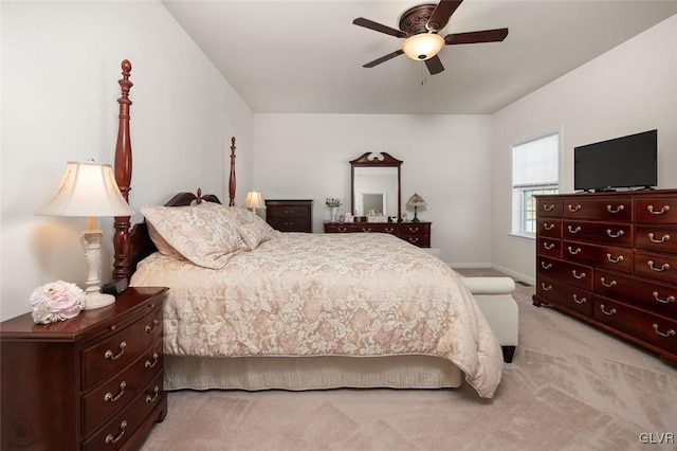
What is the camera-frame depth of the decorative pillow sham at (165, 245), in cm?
182.0
